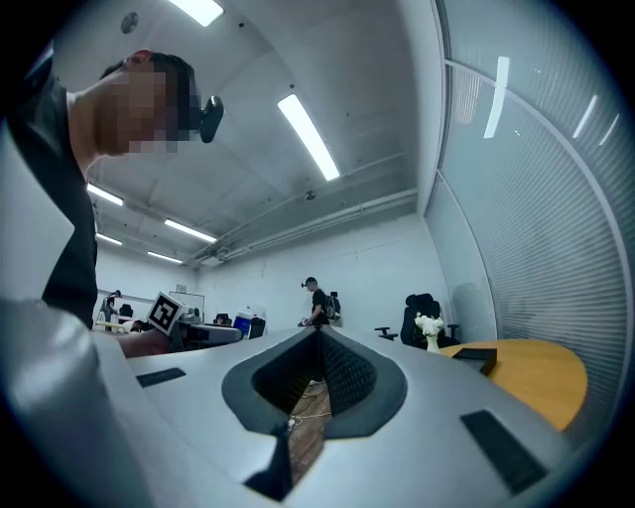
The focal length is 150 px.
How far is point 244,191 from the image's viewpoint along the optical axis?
10.111 ft

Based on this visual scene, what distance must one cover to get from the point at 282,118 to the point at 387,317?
361.3cm

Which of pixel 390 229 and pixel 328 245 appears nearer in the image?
pixel 390 229

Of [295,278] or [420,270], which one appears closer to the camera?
[420,270]

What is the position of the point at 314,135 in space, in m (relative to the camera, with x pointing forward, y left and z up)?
(1.394, 0.047, 1.285)

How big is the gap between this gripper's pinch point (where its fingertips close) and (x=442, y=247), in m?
2.44

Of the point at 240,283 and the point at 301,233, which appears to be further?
the point at 240,283

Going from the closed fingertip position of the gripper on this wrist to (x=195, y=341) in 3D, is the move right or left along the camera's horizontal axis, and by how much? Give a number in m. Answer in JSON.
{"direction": "left", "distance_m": 0.222}

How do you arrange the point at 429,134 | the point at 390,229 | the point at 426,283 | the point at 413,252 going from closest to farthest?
the point at 429,134 → the point at 426,283 → the point at 413,252 → the point at 390,229

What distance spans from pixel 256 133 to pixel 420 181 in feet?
8.80

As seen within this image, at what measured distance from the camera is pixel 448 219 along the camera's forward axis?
1407 millimetres

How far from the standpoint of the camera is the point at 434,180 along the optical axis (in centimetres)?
143.4

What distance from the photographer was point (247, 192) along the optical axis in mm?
3135

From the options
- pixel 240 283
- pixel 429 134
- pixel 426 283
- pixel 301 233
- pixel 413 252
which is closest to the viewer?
pixel 429 134

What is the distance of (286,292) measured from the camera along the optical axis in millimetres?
3333

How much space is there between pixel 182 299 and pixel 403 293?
19.042 feet

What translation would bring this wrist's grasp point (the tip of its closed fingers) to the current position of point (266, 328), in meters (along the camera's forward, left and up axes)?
(3.168, 1.238, -1.771)

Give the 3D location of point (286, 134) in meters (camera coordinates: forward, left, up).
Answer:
(2.060, 0.525, 1.946)

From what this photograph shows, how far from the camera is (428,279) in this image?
7.077 feet

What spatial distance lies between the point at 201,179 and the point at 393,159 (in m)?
3.87

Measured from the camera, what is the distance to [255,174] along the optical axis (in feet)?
8.90

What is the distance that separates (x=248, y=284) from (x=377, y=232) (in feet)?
11.68

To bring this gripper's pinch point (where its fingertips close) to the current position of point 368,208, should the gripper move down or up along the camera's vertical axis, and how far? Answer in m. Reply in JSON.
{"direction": "up", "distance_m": 0.844}

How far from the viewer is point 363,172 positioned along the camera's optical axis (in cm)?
261.4

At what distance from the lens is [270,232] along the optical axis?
3.88 m

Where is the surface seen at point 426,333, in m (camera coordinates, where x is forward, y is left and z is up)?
(0.632, -0.566, -0.425)

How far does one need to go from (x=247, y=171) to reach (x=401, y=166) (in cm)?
295.4
